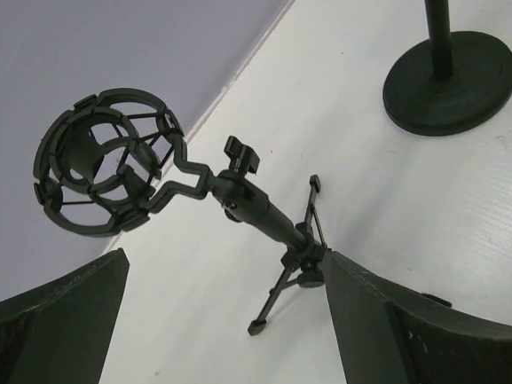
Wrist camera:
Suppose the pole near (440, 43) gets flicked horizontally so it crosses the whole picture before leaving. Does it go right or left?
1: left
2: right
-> 1: left
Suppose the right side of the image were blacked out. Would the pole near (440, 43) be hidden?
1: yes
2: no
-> 1: yes
